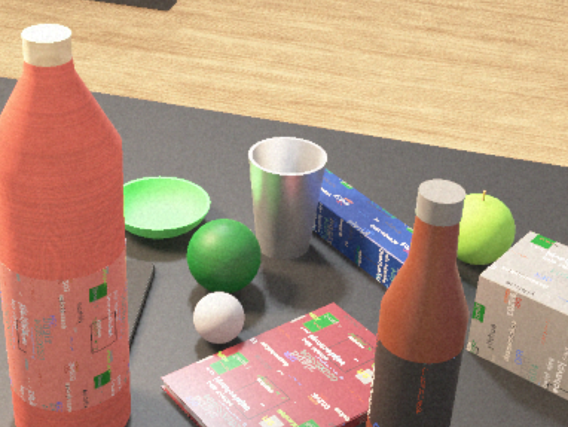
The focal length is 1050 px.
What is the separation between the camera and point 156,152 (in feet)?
3.821

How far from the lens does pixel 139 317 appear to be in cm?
90.2

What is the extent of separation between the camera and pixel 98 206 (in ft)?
2.226

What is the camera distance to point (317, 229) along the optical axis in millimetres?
1036

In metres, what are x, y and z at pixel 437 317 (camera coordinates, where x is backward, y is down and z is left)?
(-0.686, 0.068, -0.101)

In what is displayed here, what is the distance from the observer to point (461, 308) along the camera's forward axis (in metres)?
0.696

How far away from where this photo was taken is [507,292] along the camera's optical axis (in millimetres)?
843

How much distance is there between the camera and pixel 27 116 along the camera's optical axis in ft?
2.131

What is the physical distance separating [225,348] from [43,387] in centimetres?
18.5

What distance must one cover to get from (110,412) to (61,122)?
238 millimetres

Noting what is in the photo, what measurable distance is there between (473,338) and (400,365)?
196mm

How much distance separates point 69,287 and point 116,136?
0.347ft

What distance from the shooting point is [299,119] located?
2.620 metres

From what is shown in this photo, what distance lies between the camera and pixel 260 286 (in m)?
0.960

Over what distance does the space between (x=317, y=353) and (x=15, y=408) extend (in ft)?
0.803

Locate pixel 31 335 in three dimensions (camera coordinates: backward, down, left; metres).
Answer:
(-0.720, 0.083, 0.173)

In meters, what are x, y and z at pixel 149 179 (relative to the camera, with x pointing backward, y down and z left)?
(-1.064, -0.035, 0.137)
